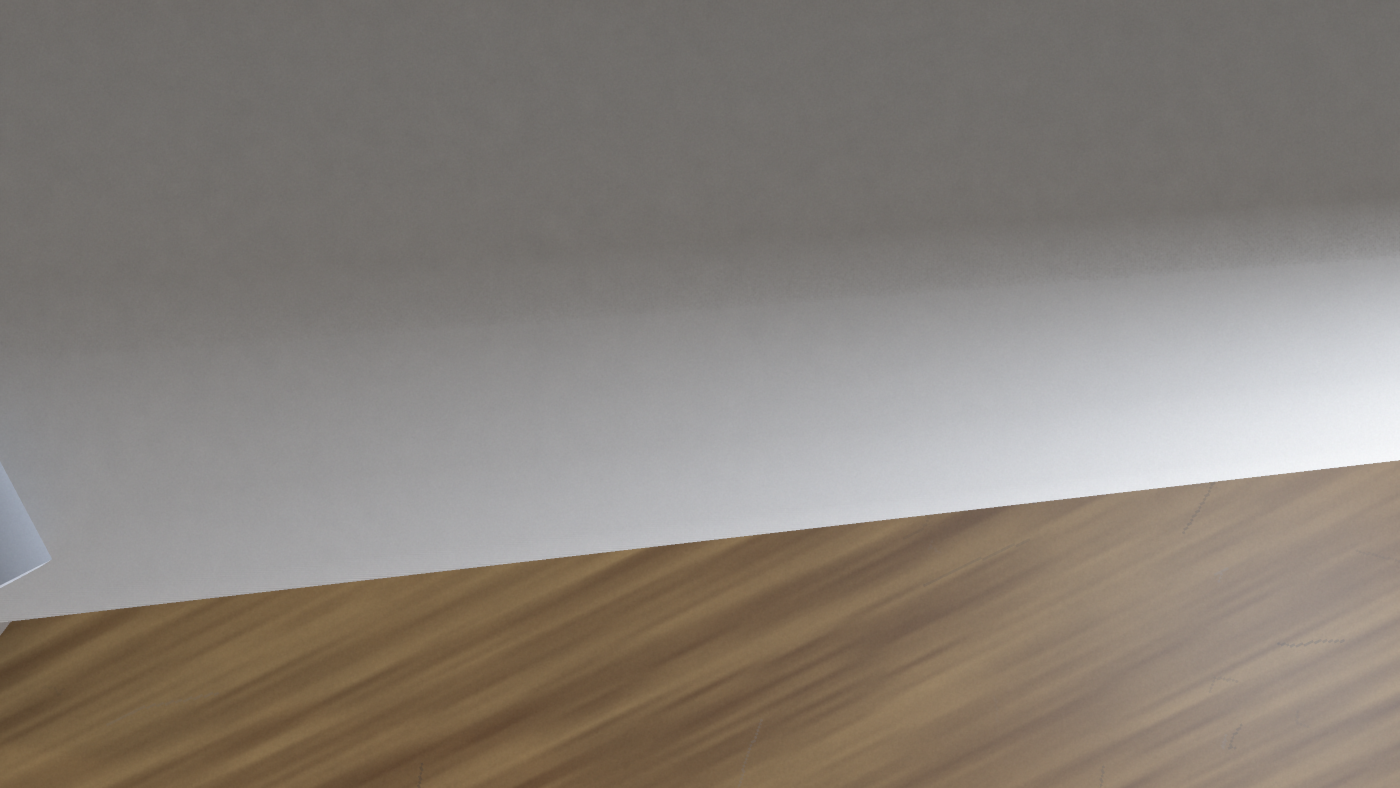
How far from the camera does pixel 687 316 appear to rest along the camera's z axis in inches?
16.77

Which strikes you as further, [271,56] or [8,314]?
[271,56]

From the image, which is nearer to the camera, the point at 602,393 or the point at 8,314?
the point at 8,314

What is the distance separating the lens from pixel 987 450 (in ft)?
1.518

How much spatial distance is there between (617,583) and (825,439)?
0.583 metres

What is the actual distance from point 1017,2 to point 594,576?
566 mm

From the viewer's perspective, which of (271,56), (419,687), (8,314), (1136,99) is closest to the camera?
(8,314)

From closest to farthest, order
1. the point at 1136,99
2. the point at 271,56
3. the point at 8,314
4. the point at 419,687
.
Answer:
the point at 8,314, the point at 271,56, the point at 1136,99, the point at 419,687

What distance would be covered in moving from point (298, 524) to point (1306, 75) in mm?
125

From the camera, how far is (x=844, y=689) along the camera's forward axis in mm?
1026

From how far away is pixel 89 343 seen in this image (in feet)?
1.266

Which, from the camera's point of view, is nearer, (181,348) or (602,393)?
(181,348)

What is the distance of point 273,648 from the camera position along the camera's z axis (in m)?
1.028

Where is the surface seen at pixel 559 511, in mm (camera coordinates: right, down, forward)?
(-12, 10, 431)

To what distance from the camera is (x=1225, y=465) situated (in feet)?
1.622

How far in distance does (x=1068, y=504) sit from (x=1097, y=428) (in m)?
0.556

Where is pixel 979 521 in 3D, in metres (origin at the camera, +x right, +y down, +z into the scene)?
(0.058, 0.026, 1.025)

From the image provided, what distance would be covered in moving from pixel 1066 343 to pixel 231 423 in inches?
3.73

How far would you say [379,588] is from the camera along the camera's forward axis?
3.369 ft

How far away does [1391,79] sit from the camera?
0.491m

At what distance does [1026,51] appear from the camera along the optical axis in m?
0.460

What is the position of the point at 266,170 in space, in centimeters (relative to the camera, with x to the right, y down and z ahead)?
(-3.5, -1.8, 39.9)

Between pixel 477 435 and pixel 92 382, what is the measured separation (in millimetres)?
41
